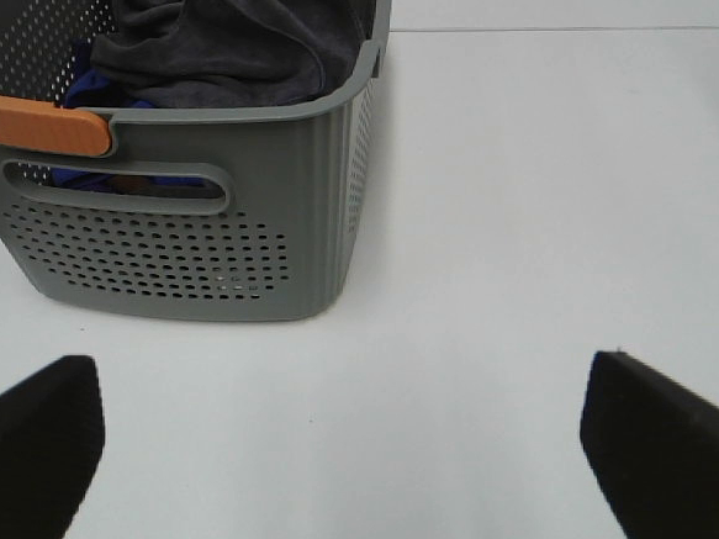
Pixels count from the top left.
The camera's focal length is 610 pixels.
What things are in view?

Grey basket, dark grey and blue cloth, orange handle, white surface, black gripper fingers.

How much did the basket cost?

Can't tell from the photo.

Now determine: the orange handle at column 26, row 123 or the towel at column 236, row 42, which is farther from the camera? Answer in a sentence.

The towel is further away.

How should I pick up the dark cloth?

Pinch a raised fold and lift it straight up, clear of the rim.

Find the real distance, not the image one, between the towel at column 236, row 42 and the blue cloth at column 94, row 90. Tell me briefly.

Roughly 12.0 cm in a straight line.

Does pixel column 189, row 466 or the blue cloth at column 94, row 90 sit farther from the camera? Answer in a sentence.

The farther one is the blue cloth at column 94, row 90.

